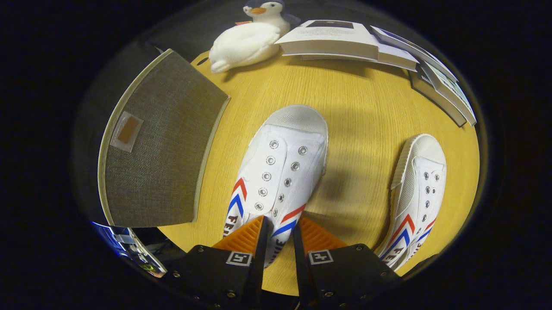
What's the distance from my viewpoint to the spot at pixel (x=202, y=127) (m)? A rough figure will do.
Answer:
The spot at pixel (x=202, y=127) sits about 0.20 meters away.
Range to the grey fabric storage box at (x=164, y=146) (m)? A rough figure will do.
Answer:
Somewhere near 0.13 meters.
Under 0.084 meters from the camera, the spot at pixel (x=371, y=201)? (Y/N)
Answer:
N.
